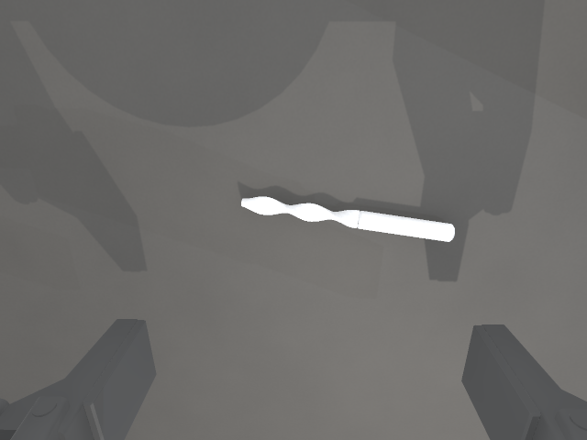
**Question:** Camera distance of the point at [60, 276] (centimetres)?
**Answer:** 13.8

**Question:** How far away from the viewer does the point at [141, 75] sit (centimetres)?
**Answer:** 10.7

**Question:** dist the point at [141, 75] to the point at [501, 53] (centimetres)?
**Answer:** 10.1

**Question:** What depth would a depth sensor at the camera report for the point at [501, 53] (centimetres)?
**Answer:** 10.0

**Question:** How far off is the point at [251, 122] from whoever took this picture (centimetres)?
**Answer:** 11.1

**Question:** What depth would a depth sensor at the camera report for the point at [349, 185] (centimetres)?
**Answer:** 11.8

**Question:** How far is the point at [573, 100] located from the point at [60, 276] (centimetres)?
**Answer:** 17.9

